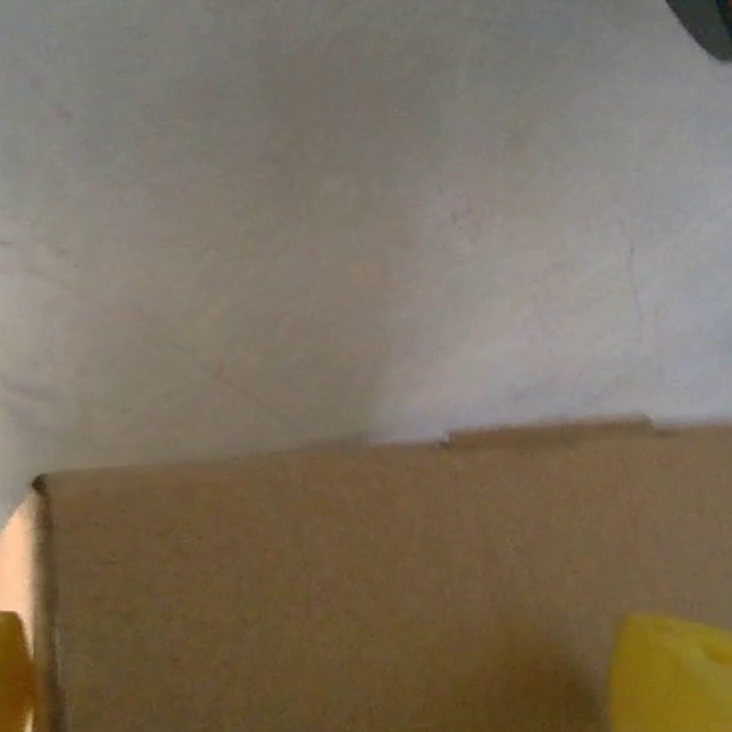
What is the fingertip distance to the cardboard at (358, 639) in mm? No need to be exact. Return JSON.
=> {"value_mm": 5}
